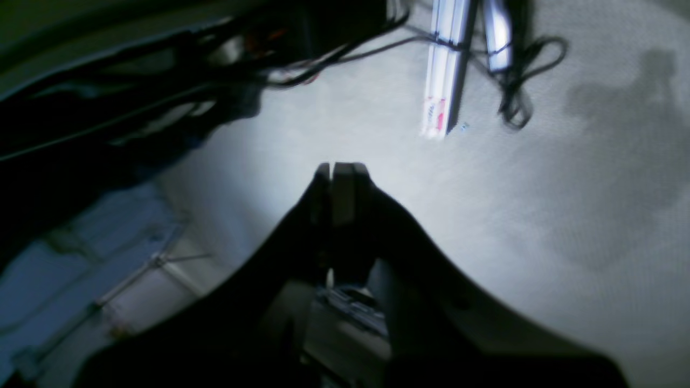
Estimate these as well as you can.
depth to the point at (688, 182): 144 mm
